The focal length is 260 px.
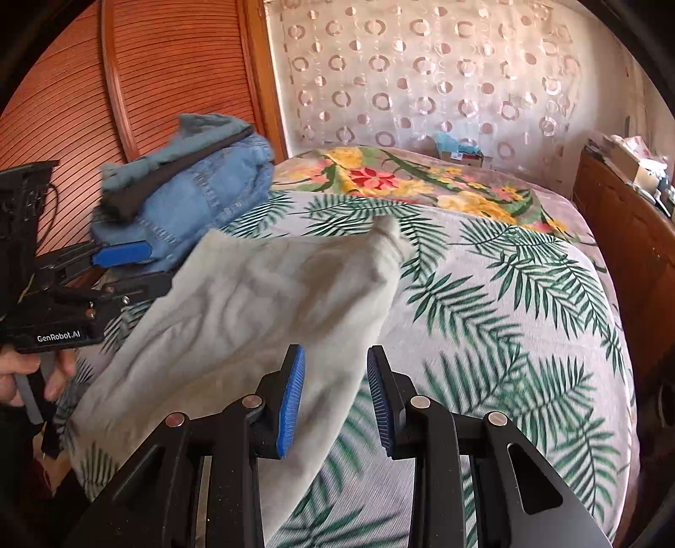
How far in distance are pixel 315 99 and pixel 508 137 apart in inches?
60.04

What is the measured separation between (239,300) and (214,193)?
0.136m

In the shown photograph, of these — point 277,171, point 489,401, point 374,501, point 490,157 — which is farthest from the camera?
point 490,157

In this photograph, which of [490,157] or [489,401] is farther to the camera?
[490,157]

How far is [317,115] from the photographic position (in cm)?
182.8

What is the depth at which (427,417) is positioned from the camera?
0.070 metres

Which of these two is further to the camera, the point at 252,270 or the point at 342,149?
the point at 342,149

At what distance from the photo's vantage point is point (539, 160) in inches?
50.52

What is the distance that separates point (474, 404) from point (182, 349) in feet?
0.769

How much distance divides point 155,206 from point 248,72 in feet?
3.819

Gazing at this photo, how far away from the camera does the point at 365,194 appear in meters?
0.927

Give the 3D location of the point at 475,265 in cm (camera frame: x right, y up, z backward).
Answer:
(14.1, 2.3, -23.8)

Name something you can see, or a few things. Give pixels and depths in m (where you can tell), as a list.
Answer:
- wooden wardrobe (139, 76)
- floral blanket (422, 181): 0.997 m

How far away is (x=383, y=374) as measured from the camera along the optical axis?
9.7cm

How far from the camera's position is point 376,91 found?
4.990 feet

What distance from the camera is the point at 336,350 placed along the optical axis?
16.3 centimetres

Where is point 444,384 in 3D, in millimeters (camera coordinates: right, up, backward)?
(74, -65, -159)

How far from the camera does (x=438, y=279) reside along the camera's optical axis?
0.752 feet
